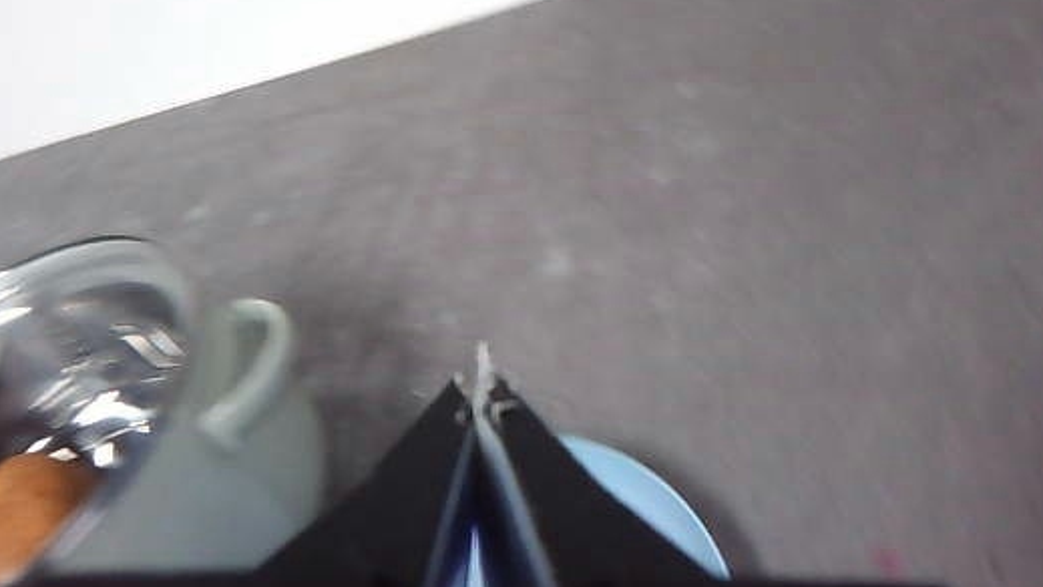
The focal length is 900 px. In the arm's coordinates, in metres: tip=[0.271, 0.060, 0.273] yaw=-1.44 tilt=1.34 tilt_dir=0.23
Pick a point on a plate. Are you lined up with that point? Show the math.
Plate: pixel (674, 517)
Going straight down, the gripper lands: below the picture
Gap right in the picture: about 0.000 m
Gap up in the picture: about 0.139 m
Picture right, in the arm's axes = (cos(yaw), sin(yaw)) = (cos(-1.44), sin(-1.44)) = (0.130, -0.991)
Picture up, in the arm's axes = (-sin(yaw), cos(yaw)) = (0.991, 0.130)
Move = gap right * picture right + gap up * picture up = 0.000 * (0.130, -0.991) + 0.139 * (0.991, 0.130) = (0.138, 0.018) m
New position = tip + move = (0.271, 0.060) + (0.138, 0.018) = (0.409, 0.078) m
Distance to move = sqrt(0.138^2 + 0.018^2) = 0.139 m
Lined up (within 0.02 m)? 0.139 >= 0.02, so no
